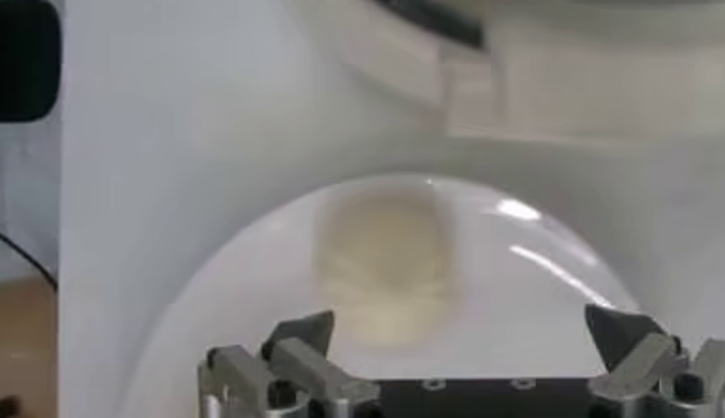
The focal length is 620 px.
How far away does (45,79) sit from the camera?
2.832ft

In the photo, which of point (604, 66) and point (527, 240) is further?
point (527, 240)

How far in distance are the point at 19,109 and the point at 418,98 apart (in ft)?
2.23

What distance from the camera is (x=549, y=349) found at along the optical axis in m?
0.37

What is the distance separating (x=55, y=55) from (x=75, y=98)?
0.57 metres

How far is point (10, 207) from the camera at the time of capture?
86.8 cm

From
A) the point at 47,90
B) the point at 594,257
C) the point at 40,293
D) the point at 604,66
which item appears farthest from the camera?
the point at 40,293

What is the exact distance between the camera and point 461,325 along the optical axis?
36.9cm

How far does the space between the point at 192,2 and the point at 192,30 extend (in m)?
0.02

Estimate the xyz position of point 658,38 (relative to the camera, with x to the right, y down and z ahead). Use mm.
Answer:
(91, -53, 179)

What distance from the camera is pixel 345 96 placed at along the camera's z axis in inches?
14.95

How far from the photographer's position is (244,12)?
381mm

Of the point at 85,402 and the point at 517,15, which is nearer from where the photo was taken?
the point at 517,15

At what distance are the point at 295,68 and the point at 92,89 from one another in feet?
0.39

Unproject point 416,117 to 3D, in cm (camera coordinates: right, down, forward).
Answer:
(3.5, -5.7, 37.9)

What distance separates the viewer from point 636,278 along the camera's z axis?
0.38 m

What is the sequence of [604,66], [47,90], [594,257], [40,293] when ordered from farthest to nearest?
[40,293] > [47,90] > [594,257] > [604,66]

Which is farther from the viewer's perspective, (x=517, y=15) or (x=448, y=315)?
(x=448, y=315)

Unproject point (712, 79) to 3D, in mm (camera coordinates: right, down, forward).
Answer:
(111, -41, 182)

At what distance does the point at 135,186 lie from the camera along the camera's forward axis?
1.233 feet

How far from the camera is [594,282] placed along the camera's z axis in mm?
357

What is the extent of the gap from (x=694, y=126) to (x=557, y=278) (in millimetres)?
189

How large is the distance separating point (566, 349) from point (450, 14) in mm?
234
